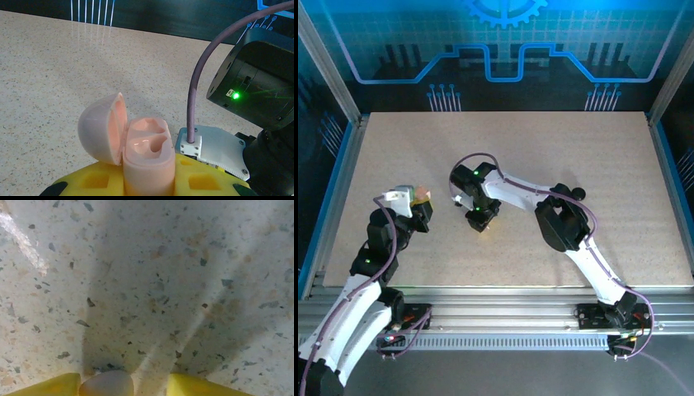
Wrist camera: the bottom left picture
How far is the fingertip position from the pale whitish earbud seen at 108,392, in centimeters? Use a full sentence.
The distance separating the pale whitish earbud seen at 108,392 from the fingertips is 1.2 centimeters.
